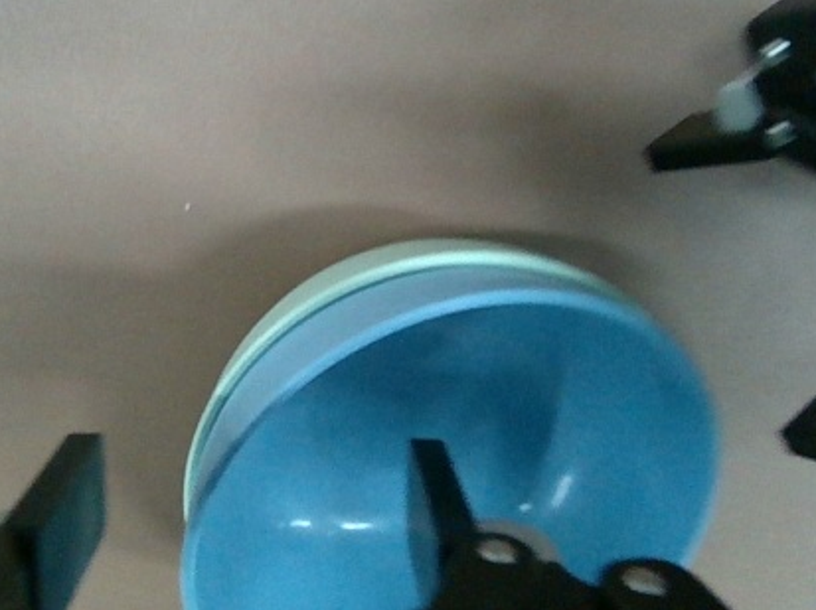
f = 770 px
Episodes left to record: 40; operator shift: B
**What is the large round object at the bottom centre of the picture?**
A blue bowl

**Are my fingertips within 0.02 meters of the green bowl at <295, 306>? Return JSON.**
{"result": false}

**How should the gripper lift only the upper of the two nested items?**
Grip just its rim gently and lift slowly so the one beneath stays put.

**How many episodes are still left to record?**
40 episodes

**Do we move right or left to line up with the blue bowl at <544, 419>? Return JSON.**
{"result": "right"}

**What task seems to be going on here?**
Stacking or unstacking bowls

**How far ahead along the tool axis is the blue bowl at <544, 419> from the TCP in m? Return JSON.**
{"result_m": 0.068}

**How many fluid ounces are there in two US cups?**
Two US cups hold 16 US fluid ounces.

